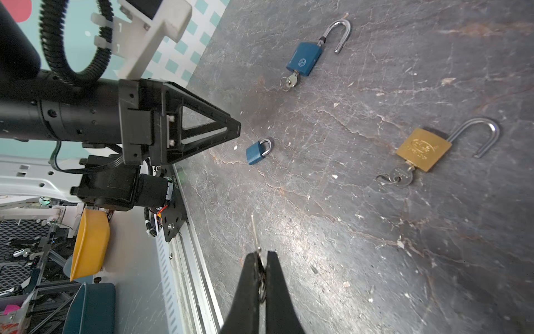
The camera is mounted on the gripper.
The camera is 187mm above the work surface.
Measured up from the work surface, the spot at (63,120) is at 192mm.
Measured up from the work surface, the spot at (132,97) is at 161mm.
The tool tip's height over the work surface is 107mm.
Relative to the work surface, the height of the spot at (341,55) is 0mm.
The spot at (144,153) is 139mm above the work surface.
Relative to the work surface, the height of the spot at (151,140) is 139mm.
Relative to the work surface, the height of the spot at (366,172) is 0mm.
